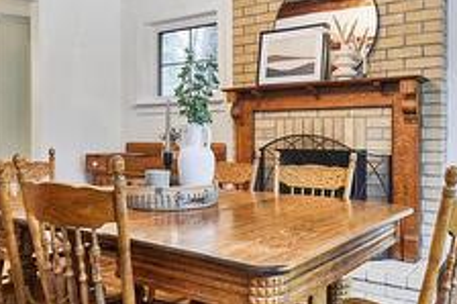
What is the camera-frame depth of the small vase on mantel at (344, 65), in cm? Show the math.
Edge pixels: (345, 46), (345, 79)
Actual size across the line of sight ≈ 23.4 cm
Size in the image = 79 − 46 = 33 px
Focal length ≈ 480 px
Depth = focal length × actual size ÷ size in the image = 480 × 23.4 ÷ 33 = 340.4 cm
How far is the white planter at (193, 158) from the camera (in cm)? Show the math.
Edge pixels: (196, 123), (196, 187)
Actual size across the line of sight ≈ 26.6 cm
Size in the image = 187 − 123 = 64 px
Depth = focal length × actual size ÷ size in the image = 480 × 26.6 ÷ 64 = 199.5 cm
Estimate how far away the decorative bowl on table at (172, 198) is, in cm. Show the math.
Edge pixels: (126, 198), (218, 198)
Actual size across the line of sight ≈ 36.1 cm
Size in the image = 218 − 126 = 92 px
Depth = focal length × actual size ÷ size in the image = 480 × 36.1 ÷ 92 = 188.3 cm
